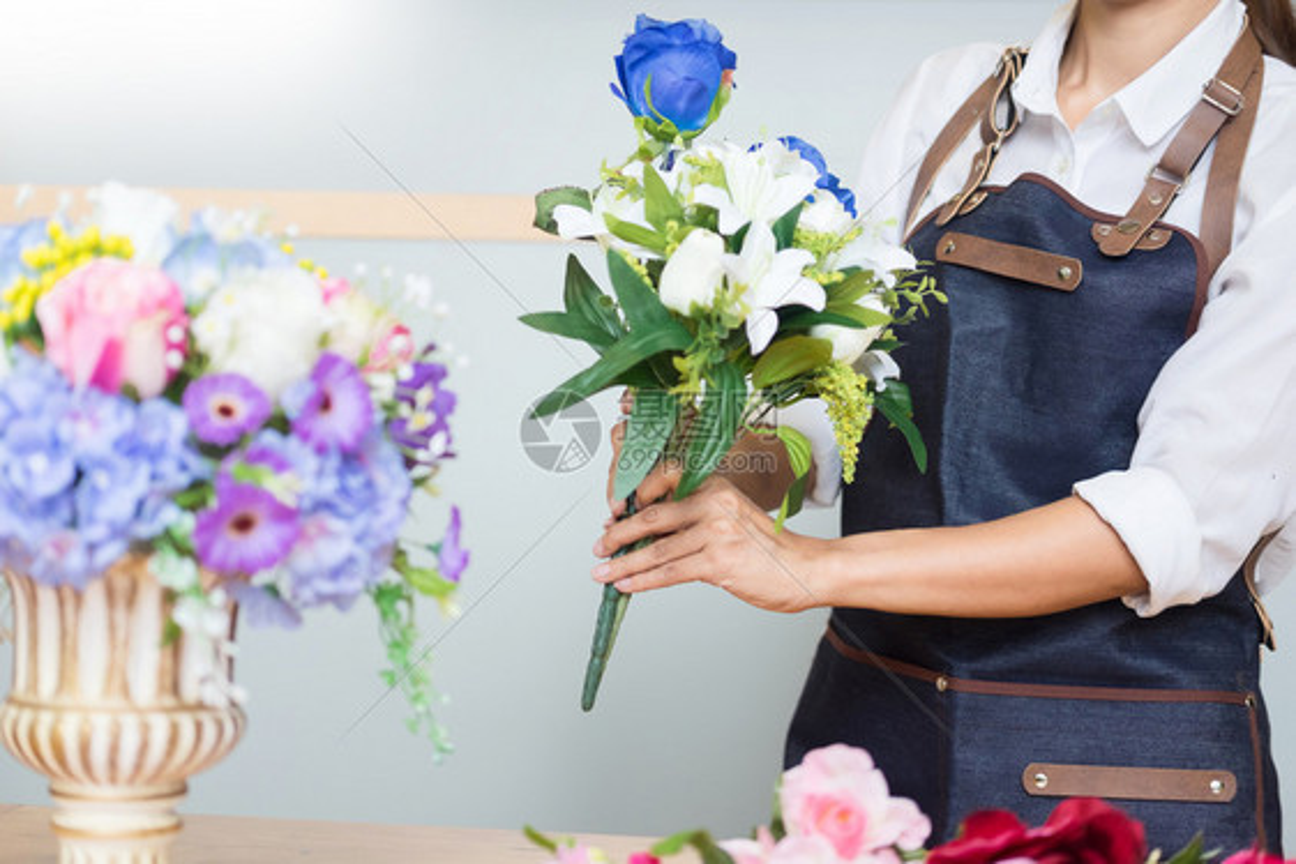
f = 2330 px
true length of the flower arrangement near 718,286	0.48m
the flower arrangement near 718,286 real width	0.28m
